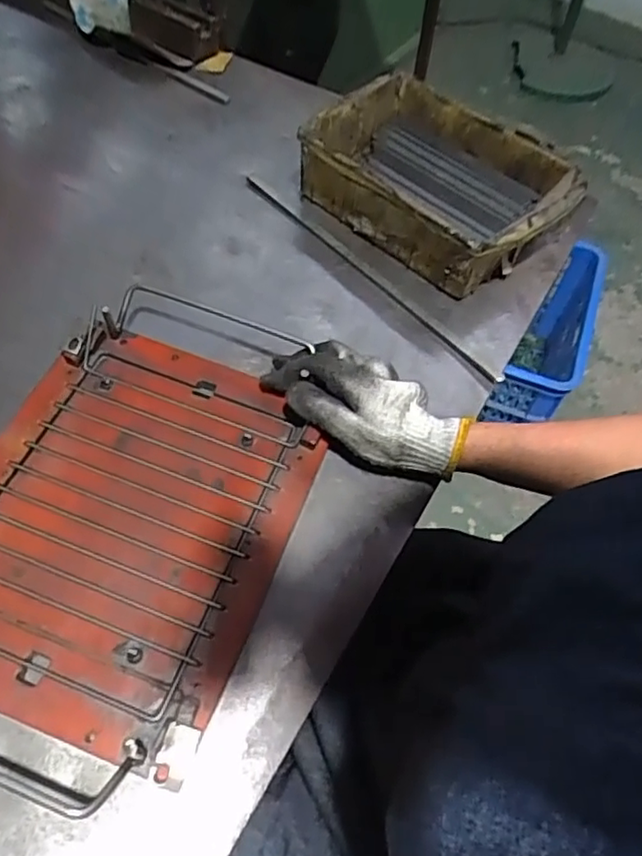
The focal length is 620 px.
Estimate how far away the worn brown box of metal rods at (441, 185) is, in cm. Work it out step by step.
Endpoints: (328, 107), (532, 244)
Physical span ≈ 25.9 cm
Span in pixels = √((532 - 328)² + (244 - 107)²) = 246 px
Distance from the camera = focal length · physical span / span in pixels = 620 · 25.9 / 246 = 65.3 cm
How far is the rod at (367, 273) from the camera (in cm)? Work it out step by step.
Endpoints: (248, 175), (501, 381)
Physical span ≈ 33.4 cm
Span in pixels = √((501 - 248)² + (381 - 175)²) = 326 px
Distance from the camera = focal length · physical span / span in pixels = 620 · 33.4 / 326 = 63.5 cm
